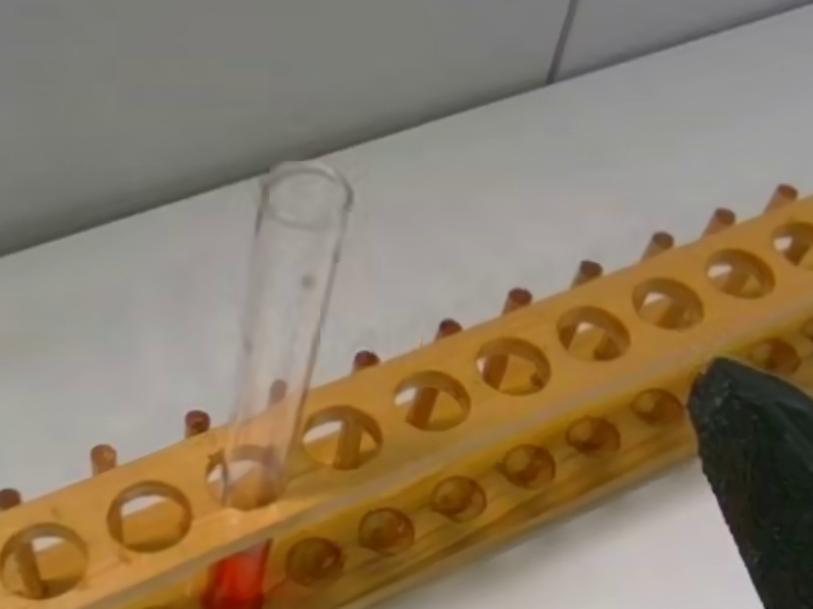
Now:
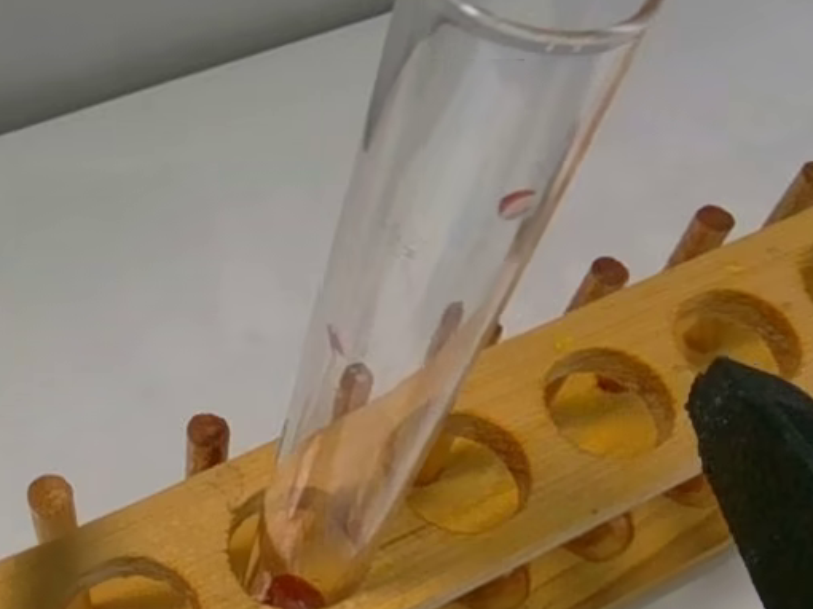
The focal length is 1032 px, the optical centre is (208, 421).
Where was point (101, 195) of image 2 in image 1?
[128, 280]
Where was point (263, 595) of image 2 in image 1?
[226, 502]
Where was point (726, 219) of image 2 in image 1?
[526, 295]
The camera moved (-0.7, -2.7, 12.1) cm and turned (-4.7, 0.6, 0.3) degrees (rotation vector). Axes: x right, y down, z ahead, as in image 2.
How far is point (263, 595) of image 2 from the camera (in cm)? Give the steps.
Match in image 1: (226, 502)
Lens distortion: small
Corrected for the turn = (226, 502) rotated by (4.7, -0.6, -0.3) degrees = (215, 417)
Disparity in y = 417 − 595 = -178 px
Pixels from centre = 417 − 421 = -4 px
Depth = (focal length × move down − pixels from centre × move ahead) / disparity = (1032 × (-2.7) − (-4) × 12.1) / (-178) = (-2786.4 − (-48.4)) / (-178) = -2738 / (-178) = 15.4 cm
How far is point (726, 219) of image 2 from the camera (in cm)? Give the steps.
Match in image 1: (526, 295)
Lens distortion: small
Corrected for the turn = (526, 295) rotated by (4.7, -0.6, -0.3) degrees = (518, 207)
Disparity in x = 518 − 726 = -208 px
Pixels from centre = 518 − 208 = 310 px
Depth = (focal length × move right − pixels from centre × move ahead) / disparity = (1032 × (-0.7) − 310 × 12.1) / (-208) = (-722.4 − 3751) / (-208) = -4473.4 / (-208) = 21.5 cm
